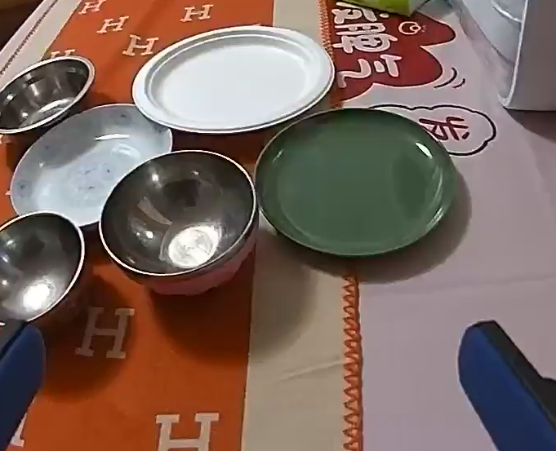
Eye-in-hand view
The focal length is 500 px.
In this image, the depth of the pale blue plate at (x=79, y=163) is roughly fifty centimetres.
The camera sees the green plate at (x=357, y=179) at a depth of forty-four centimetres.
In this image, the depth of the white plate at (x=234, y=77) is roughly fifty-seven centimetres.
